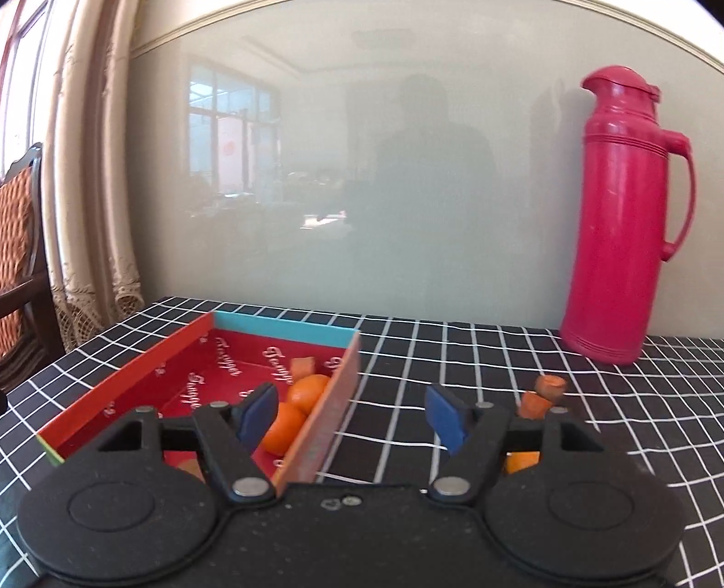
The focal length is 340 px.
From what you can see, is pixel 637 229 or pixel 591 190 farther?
pixel 591 190

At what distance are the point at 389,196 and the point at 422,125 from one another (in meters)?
0.12

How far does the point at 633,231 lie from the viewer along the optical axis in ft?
0.99

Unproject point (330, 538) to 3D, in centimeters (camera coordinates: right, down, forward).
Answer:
(-0.5, 3.8, 4.3)

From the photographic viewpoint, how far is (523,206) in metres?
0.43

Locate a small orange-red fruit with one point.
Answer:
[303,366]

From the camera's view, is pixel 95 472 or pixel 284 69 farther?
pixel 284 69

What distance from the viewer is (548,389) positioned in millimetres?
269

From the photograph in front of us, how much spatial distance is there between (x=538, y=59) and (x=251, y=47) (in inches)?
17.84

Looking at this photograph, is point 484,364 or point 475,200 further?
point 475,200

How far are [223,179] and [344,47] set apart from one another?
11.59 inches

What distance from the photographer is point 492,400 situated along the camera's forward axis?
293 mm

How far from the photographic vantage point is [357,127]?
455 millimetres

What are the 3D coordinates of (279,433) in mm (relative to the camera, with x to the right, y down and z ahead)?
(-56, 95, 214)

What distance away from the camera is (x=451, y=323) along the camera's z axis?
18.15 inches

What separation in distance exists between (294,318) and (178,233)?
311 mm

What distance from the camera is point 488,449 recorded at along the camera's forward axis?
0.07 metres

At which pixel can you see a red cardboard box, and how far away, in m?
(132,387), 0.227 m

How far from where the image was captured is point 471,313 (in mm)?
495

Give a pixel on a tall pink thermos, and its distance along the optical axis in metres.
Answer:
(626, 217), 0.304 metres
